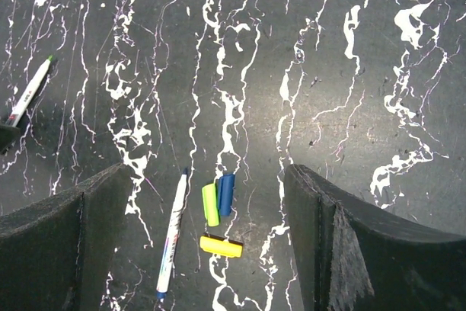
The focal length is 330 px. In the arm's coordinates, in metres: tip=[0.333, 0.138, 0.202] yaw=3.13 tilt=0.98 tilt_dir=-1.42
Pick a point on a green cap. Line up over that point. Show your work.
Green cap: at (209, 205)
Where the gripper would land: (255, 165)
Offset right in the picture ≈ -0.045 m
Offset up in the picture ≈ -0.040 m
Picture right, in the arm's axes = (cos(yaw), sin(yaw)) = (cos(3.13), sin(3.13)) = (-1.000, 0.012)
Picture up, in the arm's axes = (-sin(yaw), cos(yaw)) = (-0.012, -1.000)
Move = offset right × picture right + offset up × picture up = -0.045 × (-1.000, 0.012) + (-0.040) × (-0.012, -1.000) = (0.045, 0.039) m
Goal = tip + move = (0.333, 0.138) + (0.045, 0.039) = (0.378, 0.177) m
Distance to move = √(0.045² + 0.039²) = 0.060 m
Lined up before moving (within 0.02 m)? 0.060 ≥ 0.02, so no
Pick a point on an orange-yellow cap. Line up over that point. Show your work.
Orange-yellow cap: at (221, 246)
Where the gripper would land: (255, 165)
Offset right in the picture ≈ -0.033 m
Offset up in the picture ≈ -0.079 m
Picture right, in the arm's axes = (cos(yaw), sin(yaw)) = (cos(3.13), sin(3.13)) = (-1.000, 0.012)
Picture up, in the arm's axes = (-sin(yaw), cos(yaw)) = (-0.012, -1.000)
Move = offset right × picture right + offset up × picture up = -0.033 × (-1.000, 0.012) + (-0.079) × (-0.012, -1.000) = (0.034, 0.079) m
Goal = tip + move = (0.333, 0.138) + (0.034, 0.079) = (0.367, 0.217) m
Distance to move = √(0.034² + 0.079²) = 0.086 m
Lined up before moving (within 0.02 m)? 0.086 ≥ 0.02, so no
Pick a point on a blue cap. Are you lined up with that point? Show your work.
Blue cap: at (226, 194)
Where the gripper would land: (255, 165)
Offset right in the picture ≈ -0.029 m
Offset up in the picture ≈ -0.028 m
Picture right, in the arm's axes = (cos(yaw), sin(yaw)) = (cos(3.13), sin(3.13)) = (-1.000, 0.012)
Picture up, in the arm's axes = (-sin(yaw), cos(yaw)) = (-0.012, -1.000)
Move = offset right × picture right + offset up × picture up = -0.029 × (-1.000, 0.012) + (-0.028) × (-0.012, -1.000) = (0.029, 0.028) m
Goal = tip + move = (0.333, 0.138) + (0.029, 0.028) = (0.362, 0.166) m
Distance to move = √(0.029² + 0.028²) = 0.040 m
Lined up (within 0.02 m)? 0.040 ≥ 0.02, so no
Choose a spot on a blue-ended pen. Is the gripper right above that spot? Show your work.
Blue-ended pen: at (172, 233)
Where the gripper would land: (255, 165)
Offset right in the picture ≈ -0.084 m
Offset up in the picture ≈ -0.069 m
Picture right, in the arm's axes = (cos(yaw), sin(yaw)) = (cos(3.13), sin(3.13)) = (-1.000, 0.012)
Picture up, in the arm's axes = (-sin(yaw), cos(yaw)) = (-0.012, -1.000)
Move = offset right × picture right + offset up × picture up = -0.084 × (-1.000, 0.012) + (-0.069) × (-0.012, -1.000) = (0.085, 0.068) m
Goal = tip + move = (0.333, 0.138) + (0.085, 0.068) = (0.418, 0.206) m
Distance to move = √(0.085² + 0.068²) = 0.109 m
Lined up (within 0.02 m)? 0.109 ≥ 0.02, so no
